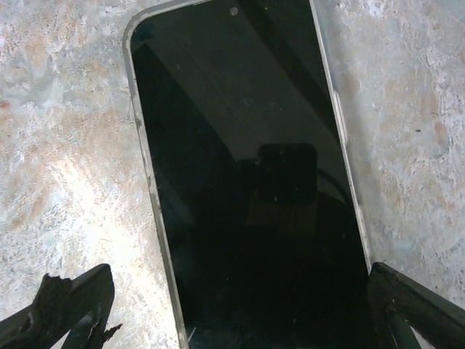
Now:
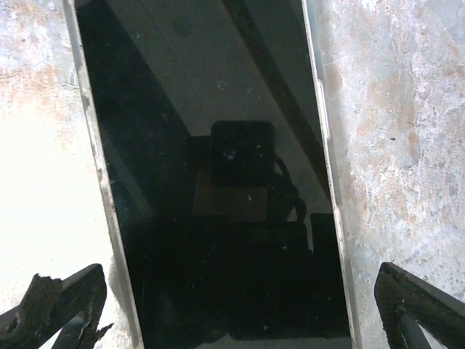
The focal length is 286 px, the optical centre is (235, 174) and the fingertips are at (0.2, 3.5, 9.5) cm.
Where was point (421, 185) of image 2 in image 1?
[455, 172]
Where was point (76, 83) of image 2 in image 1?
[132, 117]
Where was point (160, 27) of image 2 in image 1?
[195, 59]
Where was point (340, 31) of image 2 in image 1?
[351, 40]
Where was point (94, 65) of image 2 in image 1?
[145, 93]
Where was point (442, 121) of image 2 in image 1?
out of view
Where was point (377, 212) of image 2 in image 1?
[412, 203]
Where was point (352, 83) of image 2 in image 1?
[369, 84]
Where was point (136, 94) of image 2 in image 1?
[178, 115]
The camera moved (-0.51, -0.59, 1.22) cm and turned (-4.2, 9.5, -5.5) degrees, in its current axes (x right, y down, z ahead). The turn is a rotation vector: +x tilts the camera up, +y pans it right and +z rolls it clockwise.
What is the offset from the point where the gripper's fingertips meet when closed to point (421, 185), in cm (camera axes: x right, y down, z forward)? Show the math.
Match in image 1: (455, 172)
Lens distortion: small
With the camera's turn undone = (455, 172) rotated by (4.2, -9.5, 5.5) degrees = (388, 169)
Parallax in x = 388 - 421 = -33 px
Pixels from centre = 388 - 235 = 153 px
Depth = (focal length * move right - pixels from centre * move ahead) / parallax = (286 * (-0.51) - 153 * 1.22) / (-33) = (-145.86 - 186.66) / (-33) = -332.52 / (-33) = 10.1 cm
Right of the camera = (x - centre x) * depth / focal length = (421 - 235) * 10.1 / 286 = 6.6 cm
Down from the camera = (y - centre y) * depth / focal length = (185 - 174) * 10.1 / 286 = 0.4 cm
From the fingertips = (right, down, depth) - fingertips = (6.6, 0.4, 10.1) - (0.2, 3.5, 9.5) = (6.4, -3.1, 0.6) cm
Between the fingers? no
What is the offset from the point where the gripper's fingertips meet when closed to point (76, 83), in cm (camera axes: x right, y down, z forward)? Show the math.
Match in image 1: (132, 117)
Lens distortion: small
With the camera's turn undone = (132, 117) rotated by (4.2, -9.5, 5.5) degrees = (80, 76)
Parallax in y = 76 - 83 = -7 px, too small to triangulate
Estimated depth ≈ 9.8 cm
Right of the camera = (x - centre x) * depth / focal length = (76 - 235) * 9.8 / 286 = -5.4 cm
Down from the camera = (y - centre y) * depth / focal length = (83 - 174) * 9.8 / 286 = -3.1 cm
From the fingertips = (right, down, depth) - fingertips = (-5.4, -3.1, 9.8) - (0.2, 3.5, 9.5) = (-5.6, -6.6, 0.3) cm
Between the fingers? no
